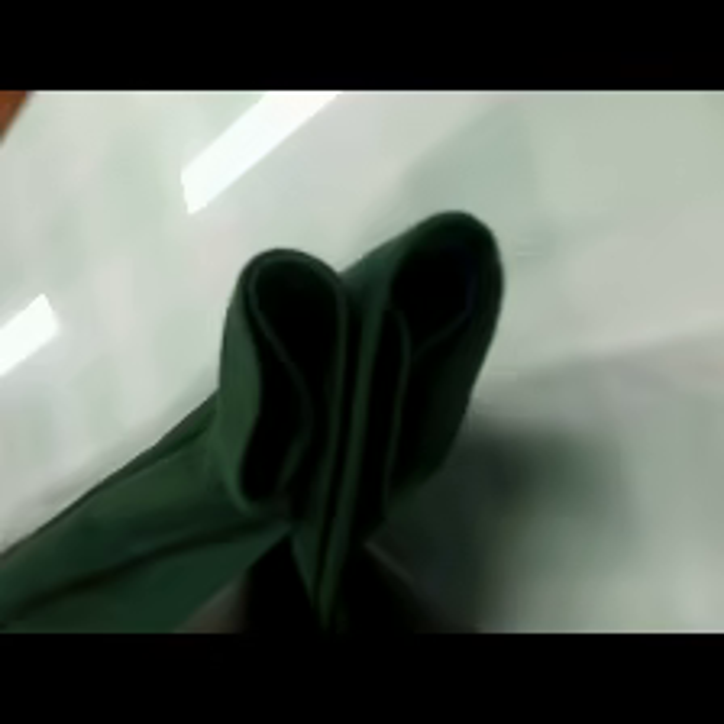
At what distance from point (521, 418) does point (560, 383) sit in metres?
0.015

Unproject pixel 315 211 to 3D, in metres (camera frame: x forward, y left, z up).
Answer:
(0.236, 0.000, 0.061)

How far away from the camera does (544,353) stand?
181mm

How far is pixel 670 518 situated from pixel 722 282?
0.052m

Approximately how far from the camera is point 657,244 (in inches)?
6.19

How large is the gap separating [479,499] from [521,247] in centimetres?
6.8

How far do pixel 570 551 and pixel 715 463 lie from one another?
43 millimetres

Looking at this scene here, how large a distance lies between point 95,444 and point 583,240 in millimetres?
276

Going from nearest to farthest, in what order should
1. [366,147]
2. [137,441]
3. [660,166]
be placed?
[660,166], [366,147], [137,441]

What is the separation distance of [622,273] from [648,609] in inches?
3.05

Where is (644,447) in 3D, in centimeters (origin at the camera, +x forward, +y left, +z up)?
(16.5, -7.4, -1.0)

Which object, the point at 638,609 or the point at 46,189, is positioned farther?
the point at 46,189

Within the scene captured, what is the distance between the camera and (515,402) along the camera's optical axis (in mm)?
189

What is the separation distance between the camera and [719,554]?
15.8cm

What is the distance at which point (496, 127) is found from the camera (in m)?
0.181

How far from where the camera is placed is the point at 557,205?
17.3cm

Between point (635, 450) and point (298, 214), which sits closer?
point (635, 450)

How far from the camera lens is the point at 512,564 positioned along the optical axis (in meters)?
0.197

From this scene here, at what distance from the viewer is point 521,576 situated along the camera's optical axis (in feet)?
0.642

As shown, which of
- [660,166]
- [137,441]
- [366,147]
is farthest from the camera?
[137,441]

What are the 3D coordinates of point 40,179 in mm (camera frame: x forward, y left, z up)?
(394, 145, 118)

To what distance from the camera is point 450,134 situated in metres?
0.192

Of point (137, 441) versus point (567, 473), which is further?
point (137, 441)
